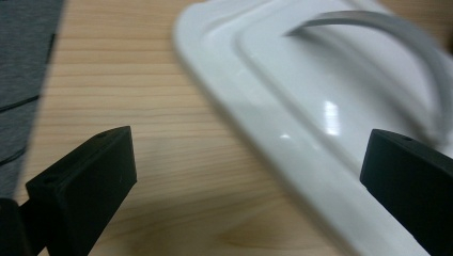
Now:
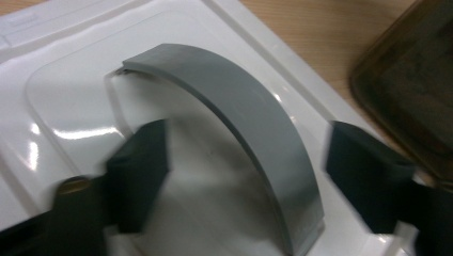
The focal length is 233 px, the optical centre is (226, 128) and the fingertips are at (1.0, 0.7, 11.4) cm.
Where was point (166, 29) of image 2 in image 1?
[309, 6]
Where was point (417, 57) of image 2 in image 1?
out of view
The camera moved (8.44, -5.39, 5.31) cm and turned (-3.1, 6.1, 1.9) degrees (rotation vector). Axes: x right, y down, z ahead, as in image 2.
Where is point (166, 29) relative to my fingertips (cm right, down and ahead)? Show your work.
Same point in image 1: (309, 6)
Lens distortion: small
Corrected for the turn = (309, 6) rotated by (3.1, -6.1, -1.9) degrees = (280, -9)
Disparity in x = 280 − 166 = 114 px
Pixels from centre = 280 − 226 = 54 px
Depth = (focal length × move right − pixels from centre × move ahead) / disparity = (233 × 8.44 − 54 × 5.31) / 114 = (1966.52 − 286.74) / 114 = 1679.78 / 114 = 14.7 cm
Right of the camera = (x − centre x) × depth / focal length = (166 − 226) × 14.7 / 233 = -3.8 cm
Down from the camera = (y − centre y) × depth / focal length = (29 − 128) × 14.7 / 233 = -6.2 cm
Offset = (right, down, depth) − fingertips = (-3.8, -6.2, 14.7) − (1.0, 0.7, 11.4) = (-4.8, -6.9, 3.3) cm
Between the fingers? no
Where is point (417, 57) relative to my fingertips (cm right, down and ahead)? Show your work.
Same point in image 1: out of view, so can't triangulate
Depth by eye ≈ 12.4 cm
Right of the camera = (x − centre x) × depth / focal length = (417 − 226) × 12.4 / 233 = 10.2 cm
Down from the camera = (y − centre y) × depth / focal length = (57 − 128) × 12.4 / 233 = -3.8 cm
Offset = (right, down, depth) − fingertips = (10.2, -3.8, 12.4) − (1.0, 0.7, 11.4) = (9.2, -4.5, 1.0) cm
Between the fingers? no
